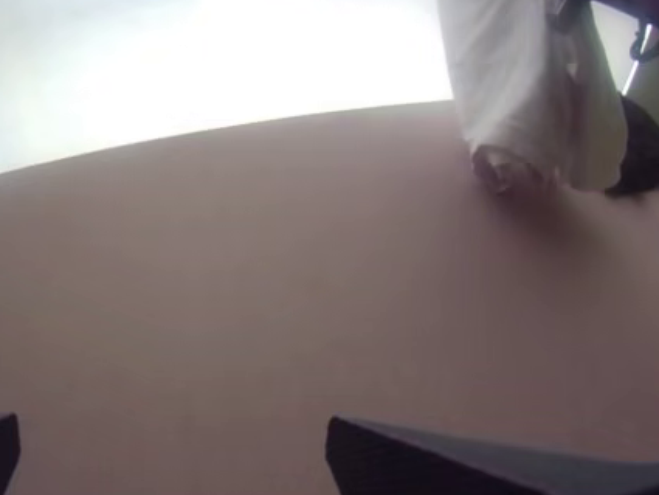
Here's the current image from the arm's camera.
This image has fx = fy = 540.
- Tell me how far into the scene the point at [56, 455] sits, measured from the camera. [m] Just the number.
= 0.31
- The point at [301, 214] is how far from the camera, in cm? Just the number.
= 52
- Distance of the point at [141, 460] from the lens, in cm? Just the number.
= 33
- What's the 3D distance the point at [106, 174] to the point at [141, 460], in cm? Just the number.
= 32
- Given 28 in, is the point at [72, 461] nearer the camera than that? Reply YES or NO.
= YES.
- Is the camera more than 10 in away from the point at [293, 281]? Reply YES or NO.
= YES.
